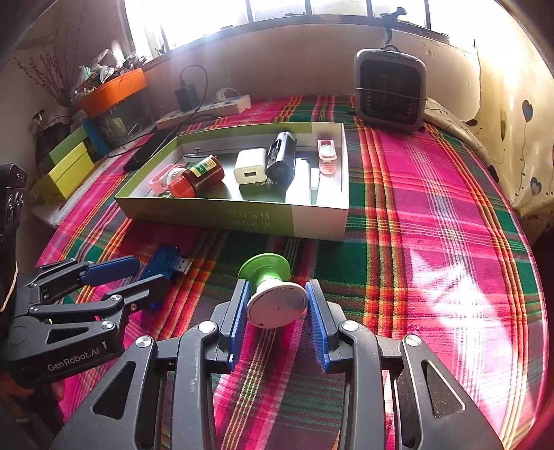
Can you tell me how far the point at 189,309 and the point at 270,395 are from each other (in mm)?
83

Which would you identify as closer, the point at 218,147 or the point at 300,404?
the point at 300,404

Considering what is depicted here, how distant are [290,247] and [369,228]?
66mm

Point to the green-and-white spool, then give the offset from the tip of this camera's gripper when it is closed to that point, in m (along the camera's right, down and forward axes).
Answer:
(274, 298), offset (-0.002, -0.003, -0.026)

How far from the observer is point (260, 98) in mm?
472

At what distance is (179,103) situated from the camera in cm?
42.5

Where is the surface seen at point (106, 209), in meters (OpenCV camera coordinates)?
(-0.267, -0.036, 0.257)

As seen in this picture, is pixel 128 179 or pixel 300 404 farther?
pixel 128 179

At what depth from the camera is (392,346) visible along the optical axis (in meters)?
0.066

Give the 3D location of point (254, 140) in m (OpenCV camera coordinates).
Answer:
(-0.027, -0.121, 0.261)

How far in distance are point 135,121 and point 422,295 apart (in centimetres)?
78.7

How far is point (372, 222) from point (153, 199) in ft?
0.642

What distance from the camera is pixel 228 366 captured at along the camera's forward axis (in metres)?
0.065

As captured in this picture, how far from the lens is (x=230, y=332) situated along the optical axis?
76 mm

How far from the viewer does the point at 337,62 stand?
35.7 centimetres

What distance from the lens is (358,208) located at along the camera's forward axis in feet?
0.588

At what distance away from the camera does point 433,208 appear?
166 millimetres

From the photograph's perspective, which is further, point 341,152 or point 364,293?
point 341,152
